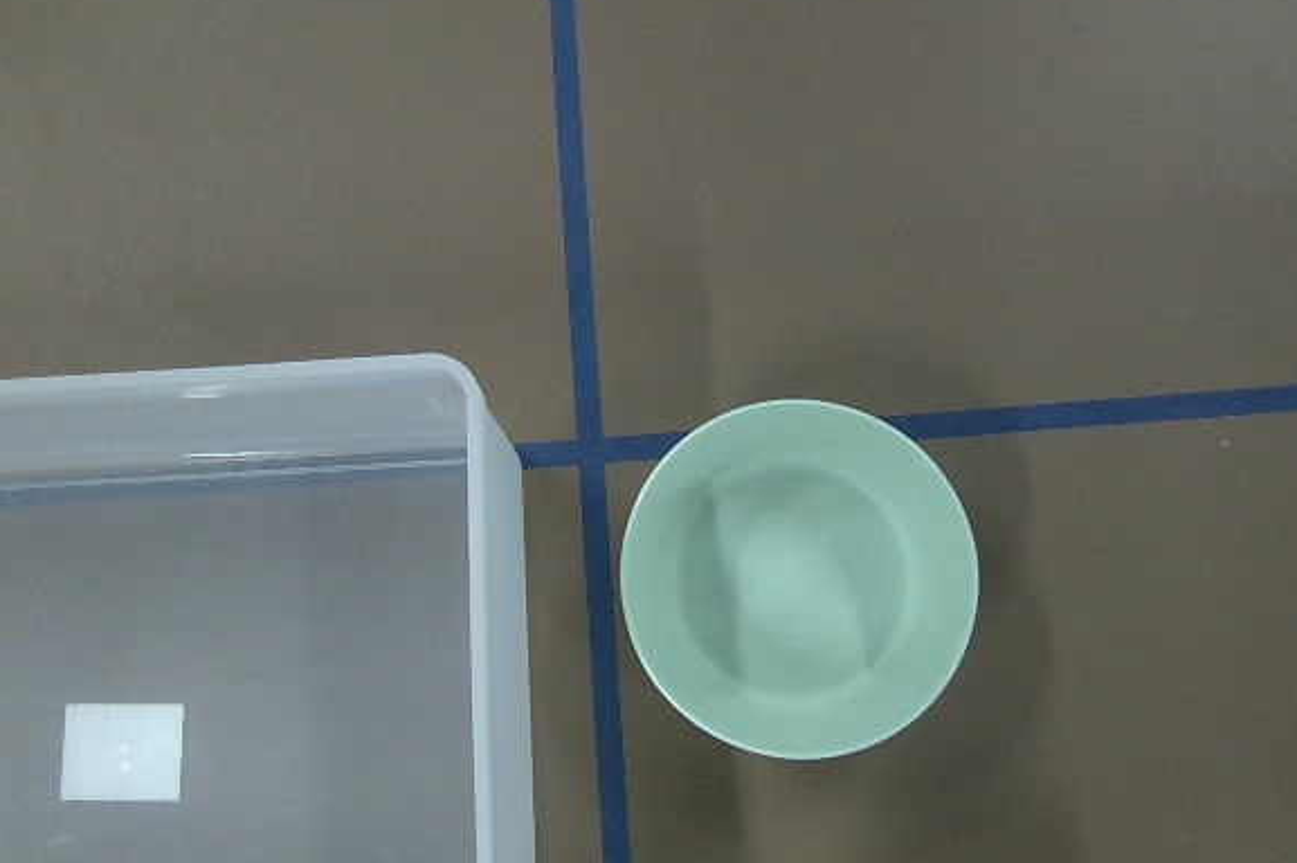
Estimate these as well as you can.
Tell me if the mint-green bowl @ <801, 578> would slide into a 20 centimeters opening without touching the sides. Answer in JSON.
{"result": true}

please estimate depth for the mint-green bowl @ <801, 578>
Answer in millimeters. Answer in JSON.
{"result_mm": 392}

